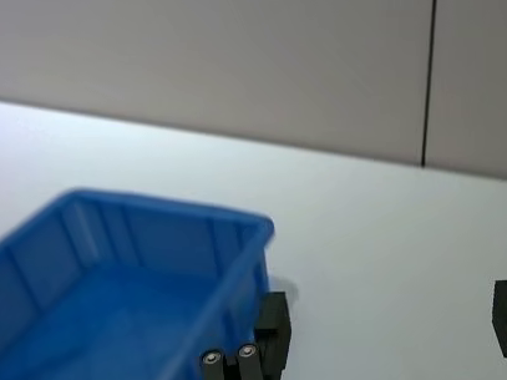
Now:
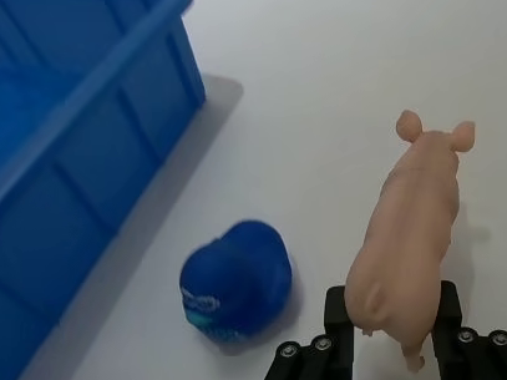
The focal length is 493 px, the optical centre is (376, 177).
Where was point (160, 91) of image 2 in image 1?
[245, 301]
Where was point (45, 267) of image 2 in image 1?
out of view
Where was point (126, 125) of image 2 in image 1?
[224, 331]
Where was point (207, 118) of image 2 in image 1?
hidden
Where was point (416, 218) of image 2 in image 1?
out of view
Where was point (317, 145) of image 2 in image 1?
[358, 342]
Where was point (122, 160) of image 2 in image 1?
hidden
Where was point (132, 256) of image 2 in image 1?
out of view
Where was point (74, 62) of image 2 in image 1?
[167, 266]
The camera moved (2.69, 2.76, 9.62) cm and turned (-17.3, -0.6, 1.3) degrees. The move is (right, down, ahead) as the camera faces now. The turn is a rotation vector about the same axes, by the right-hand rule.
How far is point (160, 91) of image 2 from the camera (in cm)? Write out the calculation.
Match in image 1: (245, 301)
Lens distortion: small
Without the rotation = (245, 301) rotated by (17.3, 0.6, -1.3) degrees = (255, 152)
Parallax in x = 255 - 160 = 95 px
Pixels from centre = 255 - 376 = -121 px
Depth = (focal length · move right - pixels from centre · move ahead) / parallax = (493 · 2.69 - (-121) · 9.62) / 95 = (1326.17 - (-1164.02)) / 95 = 2490.19 / 95 = 26.2 cm
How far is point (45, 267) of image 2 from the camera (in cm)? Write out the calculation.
Match in image 1: out of view, so can't triangulate
Depth ≈ 19.7 cm
